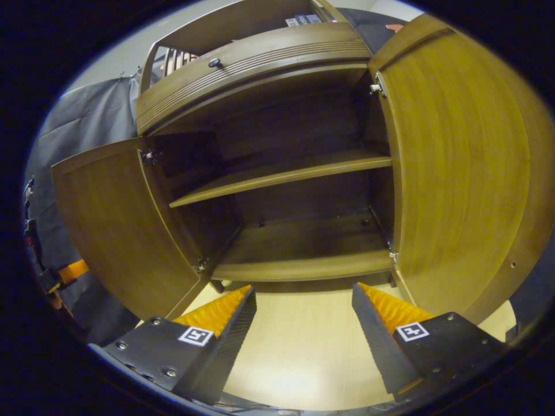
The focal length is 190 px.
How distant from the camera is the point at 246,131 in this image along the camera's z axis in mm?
311

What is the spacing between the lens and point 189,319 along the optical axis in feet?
0.259

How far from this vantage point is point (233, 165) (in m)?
0.343

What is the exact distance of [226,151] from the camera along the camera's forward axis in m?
0.330

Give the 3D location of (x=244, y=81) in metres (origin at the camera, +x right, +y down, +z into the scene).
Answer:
(-0.034, -0.127, 0.127)

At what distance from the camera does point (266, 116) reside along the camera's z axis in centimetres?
29.7

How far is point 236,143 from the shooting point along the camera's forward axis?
0.323 meters

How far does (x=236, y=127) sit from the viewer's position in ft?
1.013

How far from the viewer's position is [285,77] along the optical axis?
12.1cm

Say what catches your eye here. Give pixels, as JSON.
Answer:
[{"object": "pale tabletop", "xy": [300, 347]}, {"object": "cabinet", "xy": [300, 190]}]
